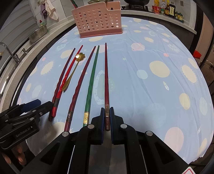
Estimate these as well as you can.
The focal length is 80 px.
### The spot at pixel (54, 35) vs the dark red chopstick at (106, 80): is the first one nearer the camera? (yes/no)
no

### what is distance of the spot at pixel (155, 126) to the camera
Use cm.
~10.2 cm

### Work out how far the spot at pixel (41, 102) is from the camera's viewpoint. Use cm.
~15.5 cm

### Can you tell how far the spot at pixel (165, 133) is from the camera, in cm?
~9.2 cm

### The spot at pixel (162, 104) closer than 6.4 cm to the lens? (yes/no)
no

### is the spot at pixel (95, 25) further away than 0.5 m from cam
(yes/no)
no

